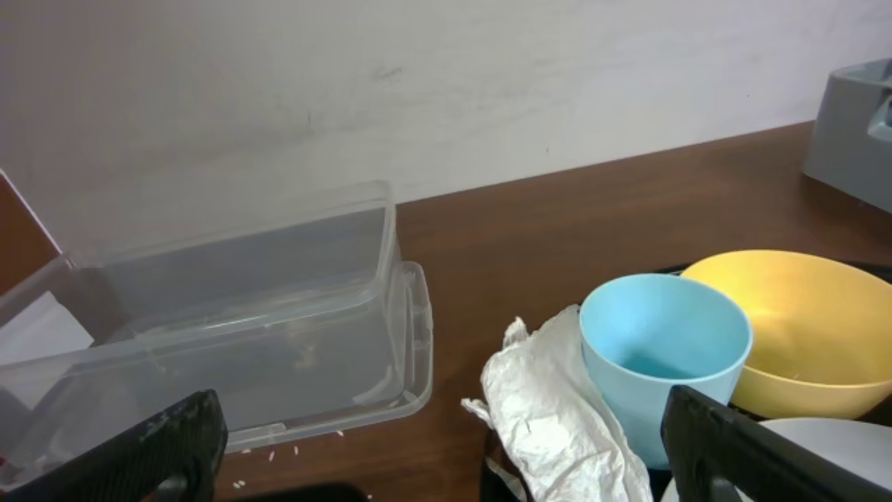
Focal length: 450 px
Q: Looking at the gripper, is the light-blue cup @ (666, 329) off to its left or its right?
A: Should be right.
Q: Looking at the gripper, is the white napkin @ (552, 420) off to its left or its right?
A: Should be right.
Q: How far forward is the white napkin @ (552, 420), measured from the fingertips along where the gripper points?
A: About 101 millimeters along the axis.
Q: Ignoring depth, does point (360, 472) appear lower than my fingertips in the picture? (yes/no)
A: Yes.
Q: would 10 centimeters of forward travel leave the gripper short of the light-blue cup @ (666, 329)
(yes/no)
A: yes
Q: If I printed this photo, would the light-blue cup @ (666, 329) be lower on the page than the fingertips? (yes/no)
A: No.
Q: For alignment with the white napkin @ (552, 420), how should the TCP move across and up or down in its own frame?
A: To line the gripper up with the white napkin @ (552, 420) in its own frame, it should move 55 millimeters to the right and 108 millimeters down.
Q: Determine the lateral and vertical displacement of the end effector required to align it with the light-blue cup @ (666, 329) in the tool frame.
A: Go 127 millimeters to the right and 82 millimeters down.
